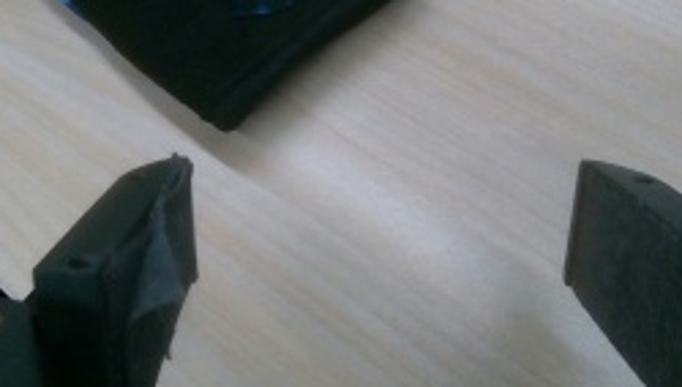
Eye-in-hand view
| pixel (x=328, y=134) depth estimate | 0.140 metres |
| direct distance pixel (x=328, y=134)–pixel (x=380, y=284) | 0.037 metres |
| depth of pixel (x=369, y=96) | 0.143 metres |
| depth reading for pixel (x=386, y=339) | 0.123 metres |
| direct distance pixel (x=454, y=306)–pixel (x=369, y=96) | 0.053 metres |
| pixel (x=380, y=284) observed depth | 0.127 metres |
